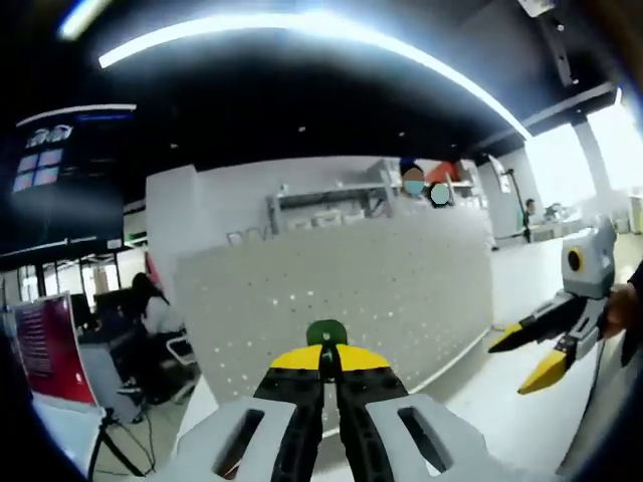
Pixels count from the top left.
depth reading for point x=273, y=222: 8.7 feet
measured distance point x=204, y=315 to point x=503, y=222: 17.8 feet
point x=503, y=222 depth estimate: 11.8 feet
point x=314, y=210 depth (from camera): 9.3 feet
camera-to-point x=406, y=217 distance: 1.2 feet
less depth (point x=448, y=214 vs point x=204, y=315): Point x=204, y=315
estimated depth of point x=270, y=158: 8.9 feet
